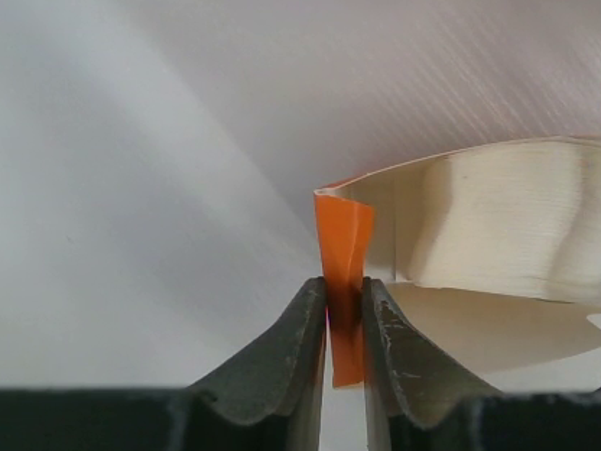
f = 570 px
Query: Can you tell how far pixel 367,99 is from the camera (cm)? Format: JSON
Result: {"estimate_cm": 26.1}
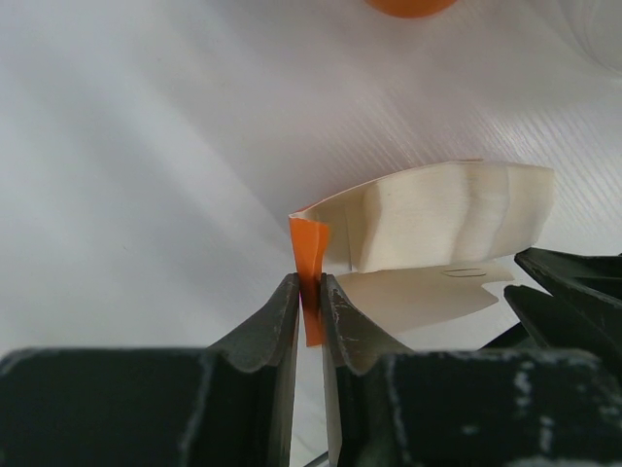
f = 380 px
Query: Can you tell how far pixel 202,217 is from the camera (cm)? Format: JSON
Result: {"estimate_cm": 28.1}
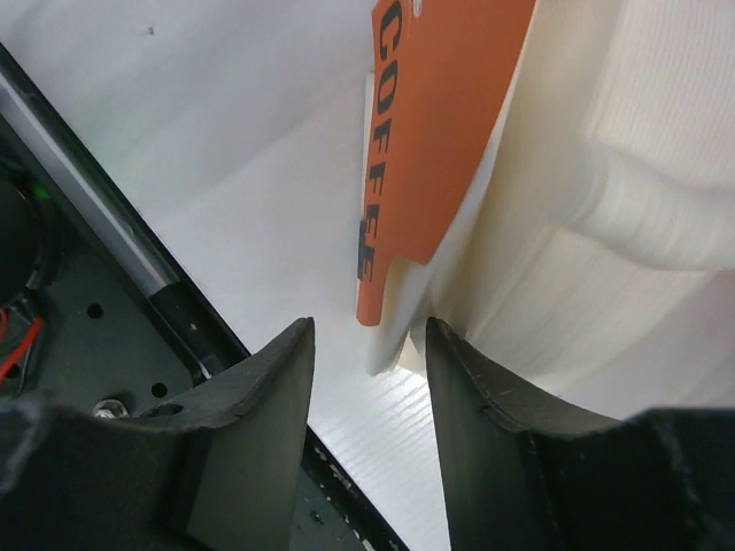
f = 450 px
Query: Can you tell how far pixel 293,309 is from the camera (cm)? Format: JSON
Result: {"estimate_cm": 19.4}
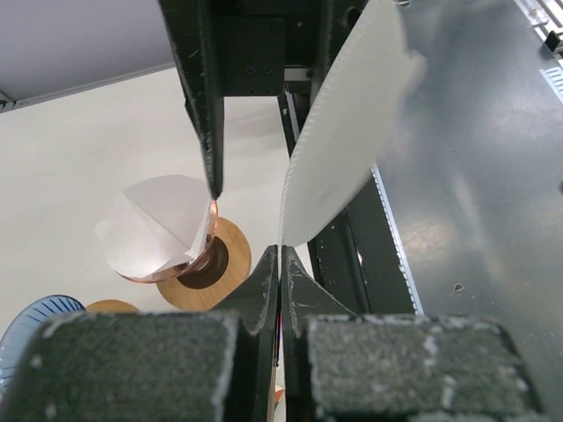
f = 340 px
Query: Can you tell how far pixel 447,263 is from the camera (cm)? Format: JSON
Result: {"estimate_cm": 50.3}
